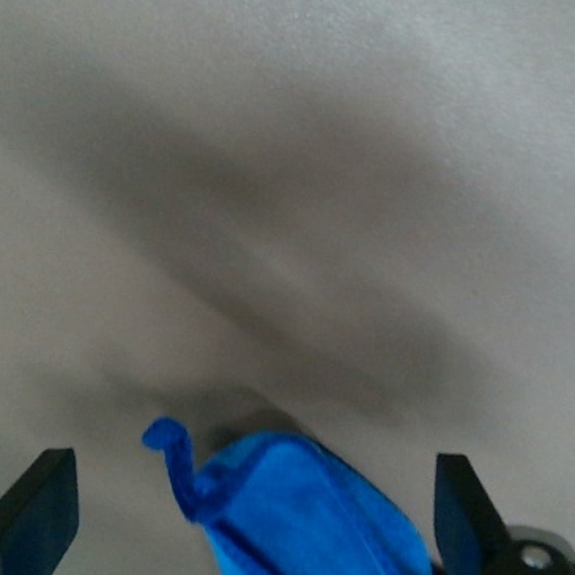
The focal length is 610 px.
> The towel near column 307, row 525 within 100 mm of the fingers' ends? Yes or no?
Yes
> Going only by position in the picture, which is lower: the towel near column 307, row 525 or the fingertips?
The towel near column 307, row 525
